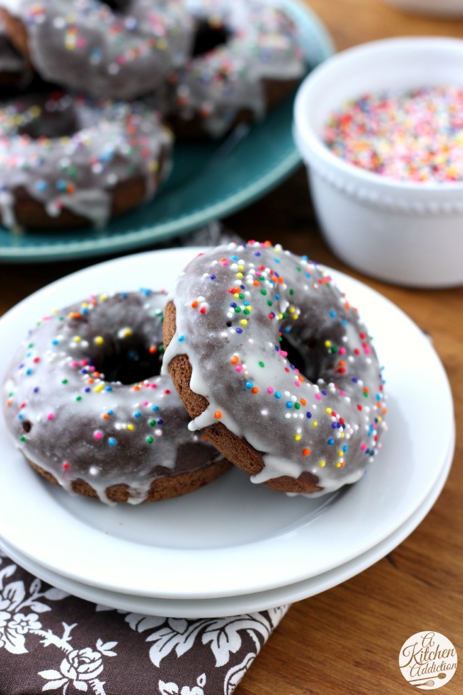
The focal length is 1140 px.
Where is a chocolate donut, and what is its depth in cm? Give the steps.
Position in the image: (275, 367)
Edges: (202, 254), (348, 482)
Size in the image = sqrt((348 - 202)**2 + (482 - 254)**2) = 271 px
True size ~ 8.2 cm
Distance from the camera = focal length * true size / size in the image = 1140 * 8.2 / 271 = 34.5 cm
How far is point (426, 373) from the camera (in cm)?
40.3
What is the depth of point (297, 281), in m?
0.370
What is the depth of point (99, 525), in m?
0.364
